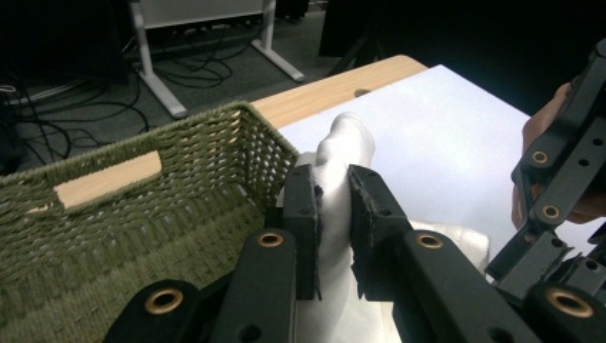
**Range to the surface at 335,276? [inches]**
3.6

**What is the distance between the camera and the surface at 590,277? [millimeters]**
106

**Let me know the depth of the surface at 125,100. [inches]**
58.5

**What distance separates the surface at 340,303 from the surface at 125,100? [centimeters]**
168.9

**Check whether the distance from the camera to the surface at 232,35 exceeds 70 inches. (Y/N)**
Y

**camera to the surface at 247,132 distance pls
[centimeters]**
32.0

